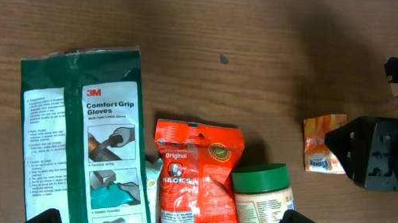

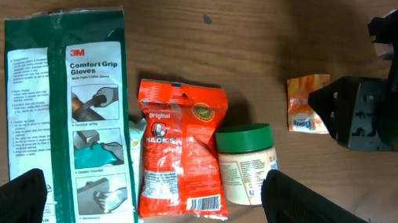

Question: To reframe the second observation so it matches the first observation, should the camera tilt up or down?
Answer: Up.

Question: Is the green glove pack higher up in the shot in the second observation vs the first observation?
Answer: Yes.

